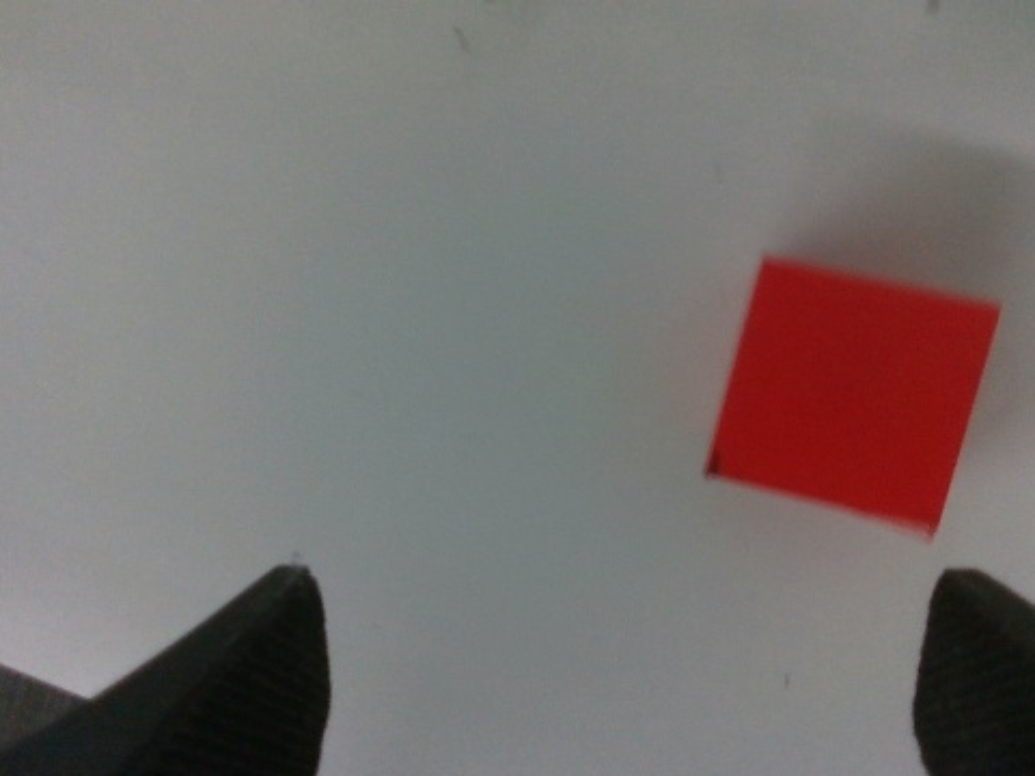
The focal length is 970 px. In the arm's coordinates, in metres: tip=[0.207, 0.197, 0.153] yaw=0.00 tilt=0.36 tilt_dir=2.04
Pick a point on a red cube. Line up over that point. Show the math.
Red cube: pixel (852, 393)
Where the gripper would land: (684, 482)
Offset right in the image ≈ 0.037 m
Offset up in the image ≈ 0.027 m
Image right, in the arm's axes = (cos(yaw), sin(yaw)) = (cos(0.00), sin(0.00)) = (1.000, 0.000)
Image up, in the arm's axes = (-sin(yaw), cos(yaw)) = (0.000, 1.000)
Move = offset right × image right + offset up × image up = 0.037 × (1.000, 0.000) + 0.027 × (0.000, 1.000) = (0.037, 0.027) m
Target = tip + move = (0.207, 0.197) + (0.037, 0.027) = (0.244, 0.224) m
Length of the move = √(0.037² + 0.027²) = 0.046 m
Lined up to begin with (within 0.02 m)? 0.046 ≥ 0.02, so no
